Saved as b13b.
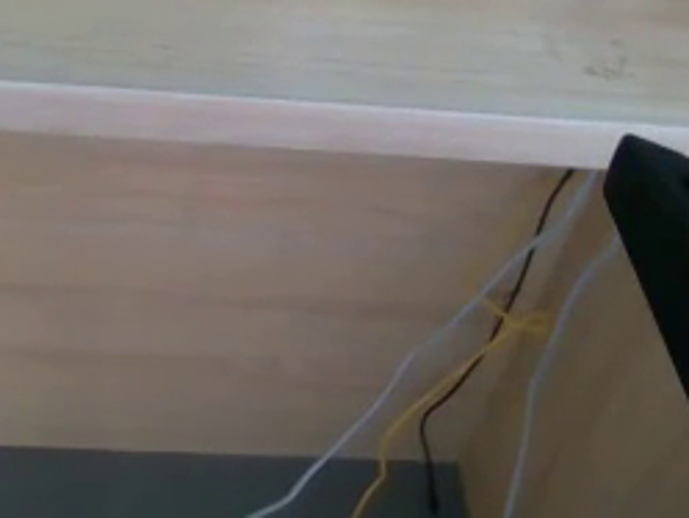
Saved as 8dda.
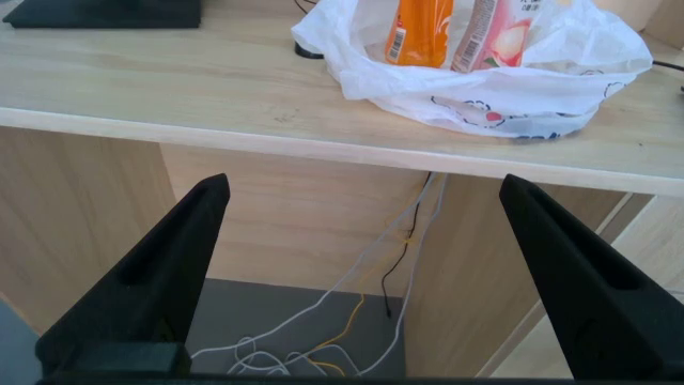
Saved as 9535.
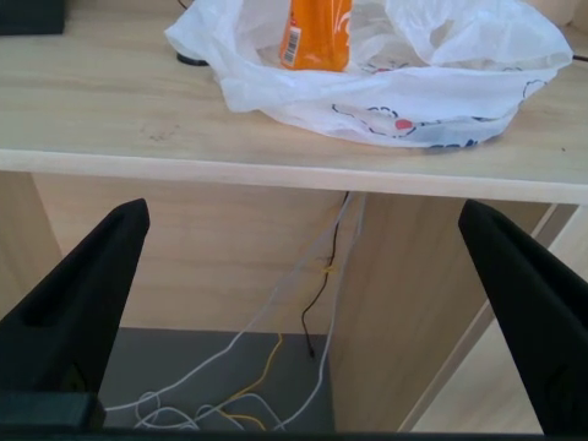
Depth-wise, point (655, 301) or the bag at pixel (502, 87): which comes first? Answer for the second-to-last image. Point (655, 301)
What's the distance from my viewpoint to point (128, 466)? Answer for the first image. ~1.162 metres
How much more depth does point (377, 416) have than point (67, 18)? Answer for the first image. ~0.895 metres
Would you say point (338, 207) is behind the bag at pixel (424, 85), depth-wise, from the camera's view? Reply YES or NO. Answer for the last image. YES
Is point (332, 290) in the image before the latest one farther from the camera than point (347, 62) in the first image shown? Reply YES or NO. YES
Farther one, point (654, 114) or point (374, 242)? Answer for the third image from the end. Point (374, 242)
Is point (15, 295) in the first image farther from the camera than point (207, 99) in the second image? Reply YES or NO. YES
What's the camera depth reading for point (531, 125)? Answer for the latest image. ~0.380 metres
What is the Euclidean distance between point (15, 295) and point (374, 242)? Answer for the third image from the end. ~0.400 metres
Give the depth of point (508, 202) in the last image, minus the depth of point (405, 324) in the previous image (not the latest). -0.733 metres
